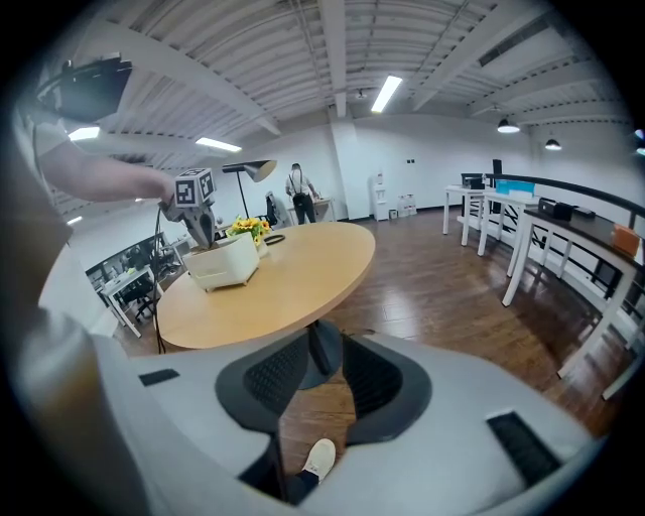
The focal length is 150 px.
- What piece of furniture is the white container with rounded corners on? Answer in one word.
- Table
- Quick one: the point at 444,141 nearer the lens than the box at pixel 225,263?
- no
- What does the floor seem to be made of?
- The floor seems to be made of dark brown wood.
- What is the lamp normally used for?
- It is normally used to light up the area around it.
